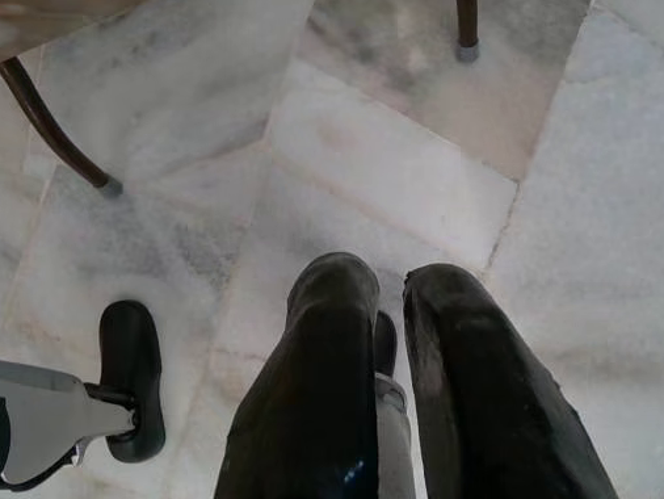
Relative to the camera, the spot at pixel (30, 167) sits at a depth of 69.5 cm.
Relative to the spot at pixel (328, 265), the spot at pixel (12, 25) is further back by 30.0 cm.
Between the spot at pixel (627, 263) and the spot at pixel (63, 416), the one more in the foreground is the spot at pixel (63, 416).
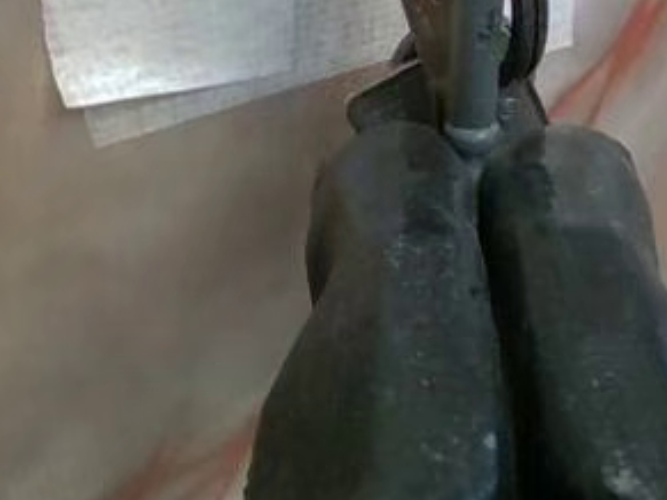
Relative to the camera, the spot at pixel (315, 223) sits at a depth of 10.1 cm.
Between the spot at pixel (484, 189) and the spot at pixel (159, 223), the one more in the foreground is the spot at pixel (484, 189).
